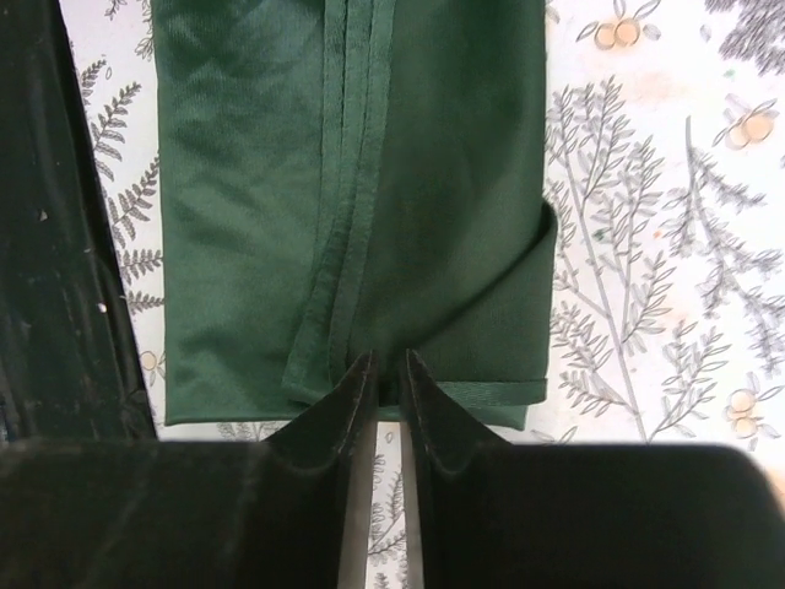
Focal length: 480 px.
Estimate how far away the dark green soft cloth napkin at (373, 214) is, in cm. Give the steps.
Physical size ~ 15.7 cm
Edges: (163, 214), (551, 214)
Apparent size = 551 - 163 = 388 px
Distance from the camera = focal length * physical size / apparent size = 480 * 15.7 / 388 = 19.4 cm
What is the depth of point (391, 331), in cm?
19.0
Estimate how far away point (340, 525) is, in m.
0.076
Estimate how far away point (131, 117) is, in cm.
21.2
